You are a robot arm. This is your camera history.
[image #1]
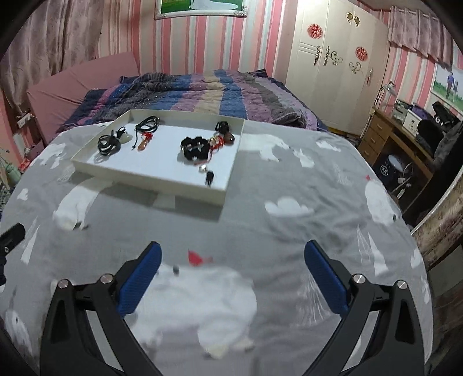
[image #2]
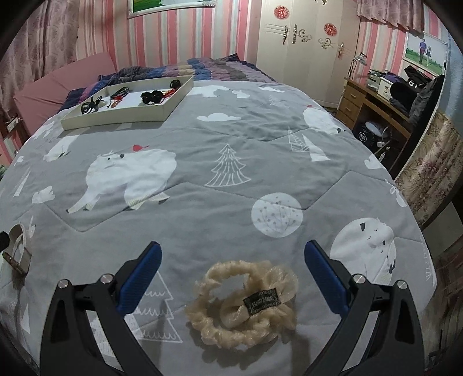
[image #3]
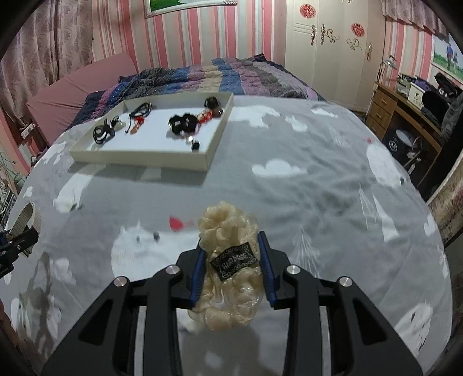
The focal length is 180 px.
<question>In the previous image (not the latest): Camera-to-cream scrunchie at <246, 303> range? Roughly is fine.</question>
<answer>It's about 11 centimeters away.</answer>
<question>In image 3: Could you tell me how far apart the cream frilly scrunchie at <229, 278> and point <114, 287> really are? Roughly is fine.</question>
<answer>They're about 6 centimeters apart.</answer>
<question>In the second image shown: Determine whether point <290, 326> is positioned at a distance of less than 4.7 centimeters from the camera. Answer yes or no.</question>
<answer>No</answer>
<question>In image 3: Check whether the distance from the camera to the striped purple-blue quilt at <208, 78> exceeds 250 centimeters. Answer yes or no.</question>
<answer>No</answer>
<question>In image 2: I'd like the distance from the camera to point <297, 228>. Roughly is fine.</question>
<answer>About 17 centimeters from the camera.</answer>
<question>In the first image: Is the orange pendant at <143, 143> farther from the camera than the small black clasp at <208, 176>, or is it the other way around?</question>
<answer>My answer is the orange pendant.</answer>
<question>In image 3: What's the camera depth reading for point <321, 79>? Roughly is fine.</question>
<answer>The camera is 186 centimeters from point <321, 79>.</answer>
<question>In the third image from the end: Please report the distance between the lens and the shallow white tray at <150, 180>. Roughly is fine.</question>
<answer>Estimated at 24 centimeters.</answer>
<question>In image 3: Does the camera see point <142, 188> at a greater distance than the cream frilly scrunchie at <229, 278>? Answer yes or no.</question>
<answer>Yes</answer>
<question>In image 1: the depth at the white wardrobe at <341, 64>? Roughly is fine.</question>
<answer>It's 159 centimeters away.</answer>
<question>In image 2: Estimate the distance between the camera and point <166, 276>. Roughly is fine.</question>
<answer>The camera is 13 centimeters from point <166, 276>.</answer>
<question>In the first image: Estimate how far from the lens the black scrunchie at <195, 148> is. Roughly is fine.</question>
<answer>32 centimeters from the camera.</answer>
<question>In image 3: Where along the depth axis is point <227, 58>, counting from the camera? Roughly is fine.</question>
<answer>Depth: 205 centimeters.</answer>
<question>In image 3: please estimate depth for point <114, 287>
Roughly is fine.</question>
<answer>About 6 centimeters.</answer>
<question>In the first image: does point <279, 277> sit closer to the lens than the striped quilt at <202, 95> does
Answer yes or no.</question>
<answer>Yes</answer>
